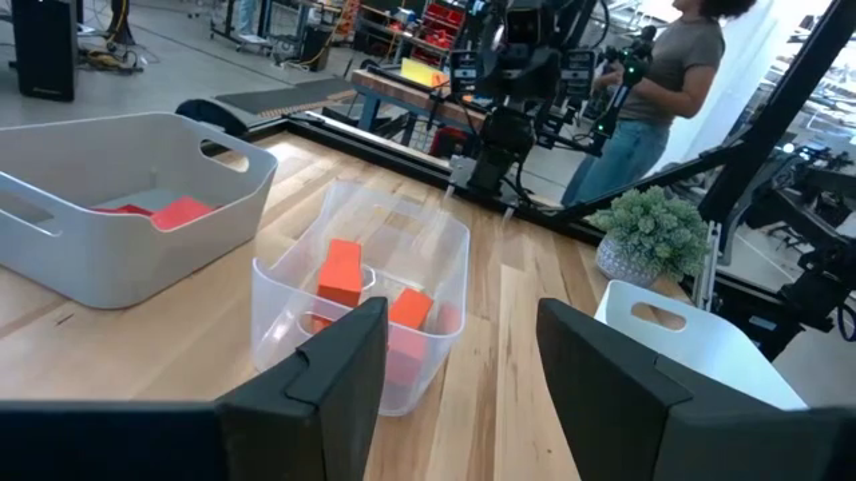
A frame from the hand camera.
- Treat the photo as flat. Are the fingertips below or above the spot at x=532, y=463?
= above
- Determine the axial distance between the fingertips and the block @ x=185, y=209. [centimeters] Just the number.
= 26.0
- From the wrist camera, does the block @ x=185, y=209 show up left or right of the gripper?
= left
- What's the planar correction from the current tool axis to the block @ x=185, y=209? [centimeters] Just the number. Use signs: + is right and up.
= [-22.2, -4.2]
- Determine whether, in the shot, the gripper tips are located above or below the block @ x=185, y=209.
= below
